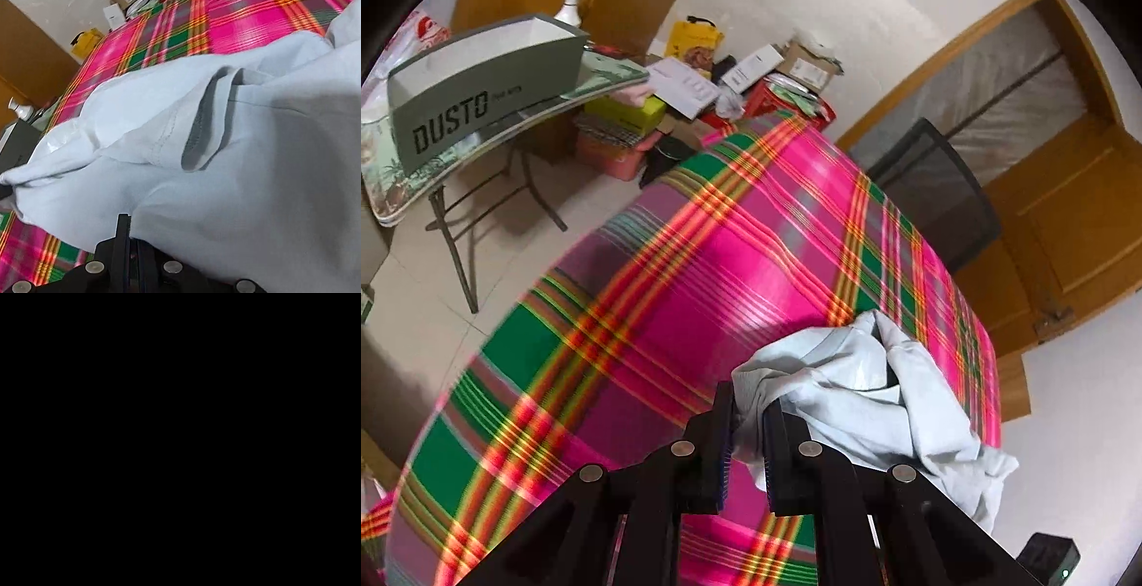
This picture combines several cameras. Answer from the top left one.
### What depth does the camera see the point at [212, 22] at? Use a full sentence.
From where the picture was taken, the point at [212, 22] is about 29.6 cm away.

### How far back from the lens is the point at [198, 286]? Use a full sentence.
From where the picture was taken, the point at [198, 286] is about 6.7 cm away.

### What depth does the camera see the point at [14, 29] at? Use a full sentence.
Seen from the camera, the point at [14, 29] lies at a depth of 98.3 cm.

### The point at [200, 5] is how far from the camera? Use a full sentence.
The depth of the point at [200, 5] is 35.4 cm.

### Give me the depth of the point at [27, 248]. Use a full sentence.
The distance between the lens and the point at [27, 248] is 21.9 cm.

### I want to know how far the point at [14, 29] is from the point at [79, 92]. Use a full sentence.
The Euclidean distance from the point at [14, 29] to the point at [79, 92] measures 111.1 cm.

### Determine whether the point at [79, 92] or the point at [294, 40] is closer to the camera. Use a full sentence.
Of the point at [79, 92] and the point at [294, 40], the camera is closer to the point at [294, 40].

